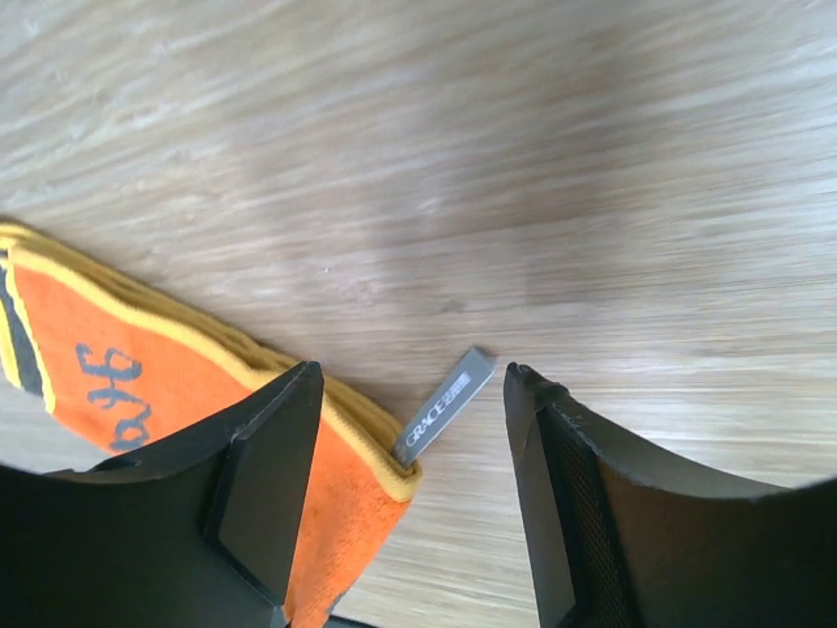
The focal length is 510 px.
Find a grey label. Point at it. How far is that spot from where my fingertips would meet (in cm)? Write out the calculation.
Where the fingertips would meet: pixel (410, 375), depth ≈ 14.9 cm
Grey label: pixel (472, 373), depth ≈ 18.7 cm
Ahead = object depth - fingertip depth = 18.7 - 14.9 = 3.8 cm
Right of the fingertips ≈ 2.2 cm
Down from the fingertips ≈ 0.4 cm
Total distance = √(ahead² + right² + down²) = √(3.8² + 2.2² + 0.4²) = 4.4 cm
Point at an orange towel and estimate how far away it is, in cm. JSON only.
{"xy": [135, 365], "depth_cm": 25.7}
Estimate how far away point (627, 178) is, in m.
0.136
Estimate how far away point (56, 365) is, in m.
0.286
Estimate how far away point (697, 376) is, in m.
0.158
